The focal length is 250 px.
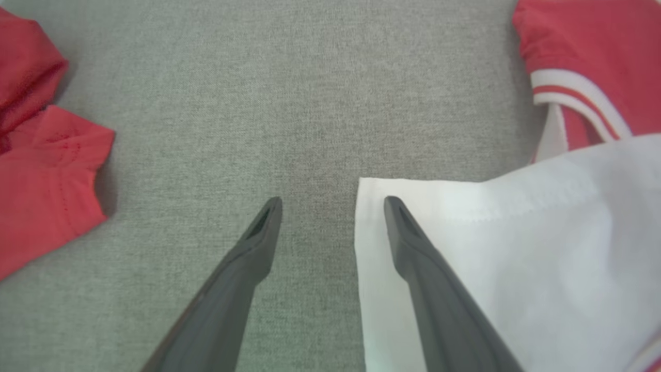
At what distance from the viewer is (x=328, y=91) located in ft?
0.435

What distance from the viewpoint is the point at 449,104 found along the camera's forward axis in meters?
0.126

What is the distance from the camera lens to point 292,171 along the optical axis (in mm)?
125

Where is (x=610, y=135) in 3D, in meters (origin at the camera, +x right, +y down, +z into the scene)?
(0.113, -0.025, 0.095)

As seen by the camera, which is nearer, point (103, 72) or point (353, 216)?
point (353, 216)

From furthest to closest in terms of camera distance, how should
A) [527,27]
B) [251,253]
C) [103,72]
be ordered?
[103,72]
[527,27]
[251,253]

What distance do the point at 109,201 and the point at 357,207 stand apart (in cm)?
12.9

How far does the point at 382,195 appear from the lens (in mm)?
118

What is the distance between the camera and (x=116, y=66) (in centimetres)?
15.1

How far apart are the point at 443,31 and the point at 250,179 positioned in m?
0.133

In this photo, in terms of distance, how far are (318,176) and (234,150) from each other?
0.046 m

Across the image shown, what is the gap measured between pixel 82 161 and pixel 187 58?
0.079 metres

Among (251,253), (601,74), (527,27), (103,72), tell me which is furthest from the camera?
(103,72)

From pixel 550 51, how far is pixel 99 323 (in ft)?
0.823

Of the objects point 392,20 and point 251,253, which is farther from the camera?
point 392,20

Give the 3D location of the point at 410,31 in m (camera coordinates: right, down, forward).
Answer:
(0.045, -0.092, 0.138)

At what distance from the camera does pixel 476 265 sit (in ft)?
0.333

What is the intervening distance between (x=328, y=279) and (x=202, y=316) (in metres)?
0.062

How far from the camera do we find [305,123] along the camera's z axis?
5.10 inches

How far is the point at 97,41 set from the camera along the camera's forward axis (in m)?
0.158

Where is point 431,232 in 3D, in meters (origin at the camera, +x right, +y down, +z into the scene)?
(0.046, 0.016, 0.112)

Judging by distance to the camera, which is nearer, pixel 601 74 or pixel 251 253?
pixel 251 253

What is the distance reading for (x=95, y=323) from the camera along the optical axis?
0.119 meters
